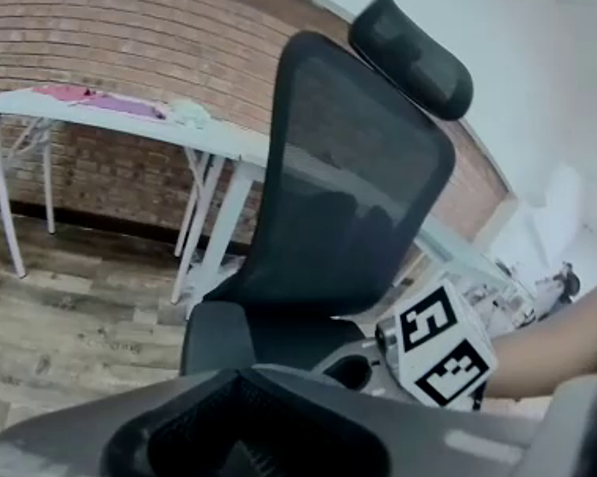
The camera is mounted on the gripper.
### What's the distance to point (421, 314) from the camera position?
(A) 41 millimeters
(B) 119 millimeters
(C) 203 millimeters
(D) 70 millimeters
(C) 203 millimeters

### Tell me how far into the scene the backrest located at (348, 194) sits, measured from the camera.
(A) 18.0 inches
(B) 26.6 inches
(A) 18.0 inches

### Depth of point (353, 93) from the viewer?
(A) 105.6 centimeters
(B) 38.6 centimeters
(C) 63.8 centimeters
(B) 38.6 centimeters

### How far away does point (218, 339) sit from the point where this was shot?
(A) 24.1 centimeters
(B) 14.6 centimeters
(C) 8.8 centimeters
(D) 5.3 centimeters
(A) 24.1 centimeters

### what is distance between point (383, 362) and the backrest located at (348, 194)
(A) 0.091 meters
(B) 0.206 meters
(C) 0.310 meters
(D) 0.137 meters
(C) 0.310 meters

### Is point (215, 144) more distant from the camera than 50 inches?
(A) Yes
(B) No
(B) No

